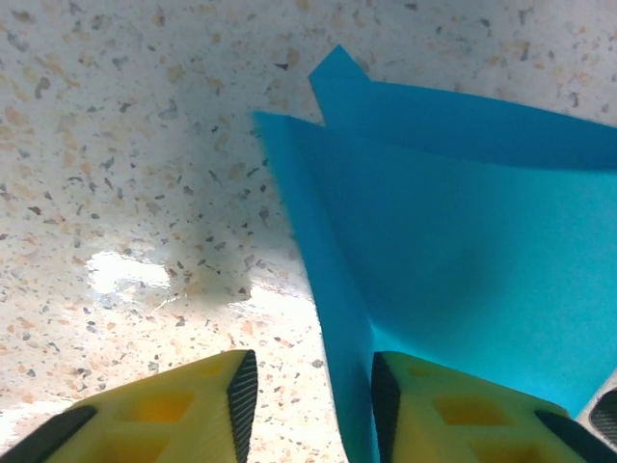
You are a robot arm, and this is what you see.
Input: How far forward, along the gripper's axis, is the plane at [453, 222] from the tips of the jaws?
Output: 2.7 centimeters
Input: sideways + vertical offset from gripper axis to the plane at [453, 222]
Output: 3.9 centimeters to the right, 2.8 centimeters up
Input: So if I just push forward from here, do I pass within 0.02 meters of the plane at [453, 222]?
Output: Nope
